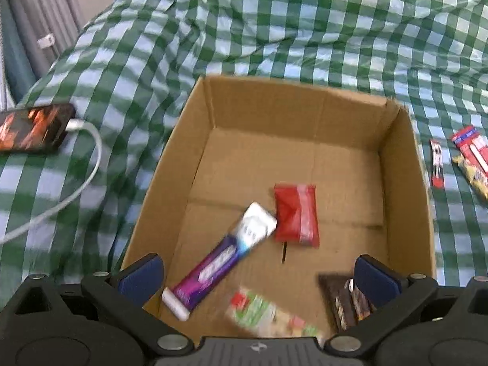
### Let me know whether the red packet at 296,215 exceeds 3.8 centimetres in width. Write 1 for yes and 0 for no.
1

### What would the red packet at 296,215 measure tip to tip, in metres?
0.077 metres.

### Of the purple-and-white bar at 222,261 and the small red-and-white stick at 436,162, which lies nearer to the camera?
The purple-and-white bar.

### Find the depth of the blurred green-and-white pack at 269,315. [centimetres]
27.5 centimetres.

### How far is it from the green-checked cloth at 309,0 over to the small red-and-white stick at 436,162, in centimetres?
39.9 centimetres.

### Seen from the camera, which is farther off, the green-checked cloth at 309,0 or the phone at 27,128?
The green-checked cloth.

